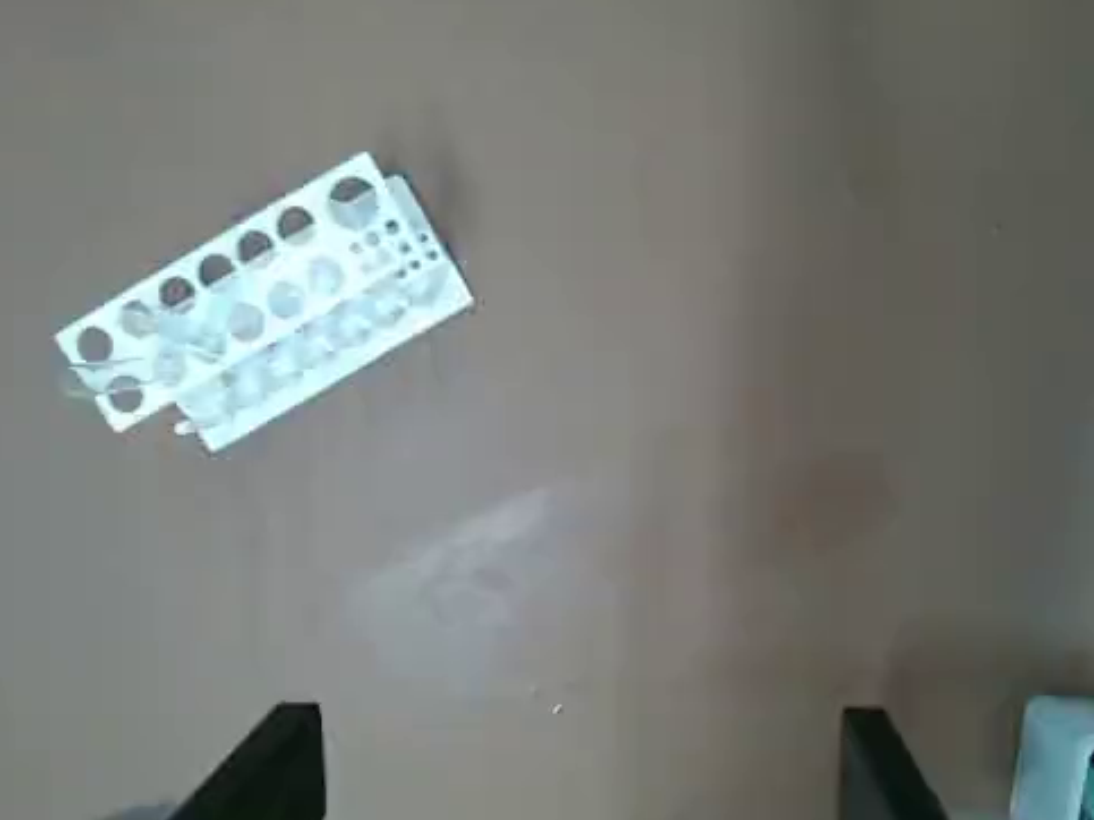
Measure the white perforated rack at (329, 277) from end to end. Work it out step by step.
True size ≈ 23.8 cm
Edge pixels: (101, 410), (427, 222)
Size in pixels = sqrt((427 - 101)^2 + (410 - 222)^2) = 376 px
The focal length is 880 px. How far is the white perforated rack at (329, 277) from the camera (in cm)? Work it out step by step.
Distance = focal length * true size / size in pixels = 880 * 23.8 / 376 = 55.7 cm
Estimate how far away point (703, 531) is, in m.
0.648
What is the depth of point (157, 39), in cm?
59.6
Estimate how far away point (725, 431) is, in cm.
63.8
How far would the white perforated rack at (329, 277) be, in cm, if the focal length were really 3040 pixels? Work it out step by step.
Distance = focal length * true size / size in pixels = 3040 * 23.8 / 376 = 192.4 cm
